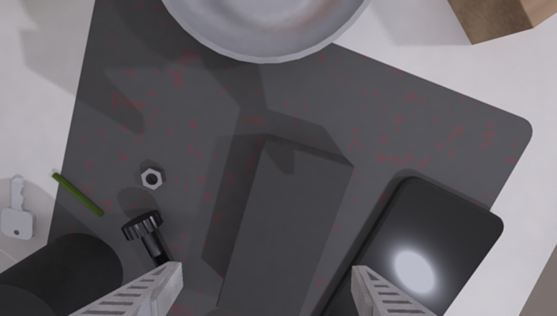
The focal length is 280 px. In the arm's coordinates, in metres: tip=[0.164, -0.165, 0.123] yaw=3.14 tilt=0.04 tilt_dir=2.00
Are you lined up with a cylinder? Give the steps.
Cylinder: at (60, 277)
Going straight down, the gripper lands at: (271, 224)
Offset right in the image ≈ -0.123 m
Offset up in the image ≈ -0.027 m
Image right, in the arm's axes = (cos(yaw), sin(yaw)) = (cos(3.14), sin(3.14)) = (-1.000, 0.002)
Image up, in the arm's axes = (-sin(yaw), cos(yaw)) = (-0.002, -1.000)
Move = offset right × image right + offset up × image up = -0.123 × (-1.000, 0.002) + (-0.027) × (-0.002, -1.000) = (0.123, 0.027) m
New position = tip + move = (0.164, -0.165) + (0.123, 0.027) = (0.287, -0.138) m
Distance to move = √(0.123² + 0.027²) = 0.126 m
Lined up (within 0.02 m)? 0.126 ≥ 0.02, so no
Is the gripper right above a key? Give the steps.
Key: at (18, 214)
Going straight down, the gripper lands at: (271, 224)
Offset right in the image ≈ -0.180 m
Offset up in the image ≈ -0.005 m, after correcting for the viewing angle (in raw pixels, the point is above the landing spot)
Image right, in the arm's axes = (cos(yaw), sin(yaw)) = (cos(3.14), sin(3.14)) = (-1.000, 0.002)
Image up, in the arm's axes = (-sin(yaw), cos(yaw)) = (-0.002, -1.000)
Move = offset right × image right + offset up × image up = -0.180 × (-1.000, 0.002) + (-0.005) × (-0.002, -1.000) = (0.180, 0.005) m
New position = tip + move = (0.164, -0.165) + (0.180, 0.005) = (0.344, -0.160) m
Distance to move = √(0.180² + 0.005²) = 0.180 m
Lined up (within 0.02 m)? 0.180 ≥ 0.02, so no
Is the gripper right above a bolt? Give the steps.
Bolt: at (147, 235)
Going straight down, the gripper lands at: (271, 224)
Offset right in the image ≈ -0.082 m
Offset up in the image ≈ -0.013 m
Image right, in the arm's axes = (cos(yaw), sin(yaw)) = (cos(3.14), sin(3.14)) = (-1.000, 0.002)
Image up, in the arm's axes = (-sin(yaw), cos(yaw)) = (-0.002, -1.000)
Move = offset right × image right + offset up × image up = -0.082 × (-1.000, 0.002) + (-0.013) × (-0.002, -1.000) = (0.082, 0.013) m
New position = tip + move = (0.164, -0.165) + (0.082, 0.013) = (0.246, -0.152) m
Distance to move = √(0.082² + 0.013²) = 0.083 m
Lined up (within 0.02 m)? 0.083 ≥ 0.02, so no
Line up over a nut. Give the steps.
Nut: at (148, 180)
Going straight down, the gripper lands at: (271, 224)
Offset right in the image ≈ -0.083 m
Offset up in the image ≈ 0.021 m
Image right, in the arm's axes = (cos(yaw), sin(yaw)) = (cos(3.14), sin(3.14)) = (-1.000, 0.002)
Image up, in the arm's axes = (-sin(yaw), cos(yaw)) = (-0.002, -1.000)
Move = offset right × image right + offset up × image up = -0.083 × (-1.000, 0.002) + 0.021 × (-0.002, -1.000) = (0.083, -0.021) m
New position = tip + move = (0.164, -0.165) + (0.083, -0.021) = (0.247, -0.186) m
Distance to move = √(0.083² + (-0.021)²) = 0.086 m
Lined up already (within 0.02 m)? 0.086 ≥ 0.02, so no
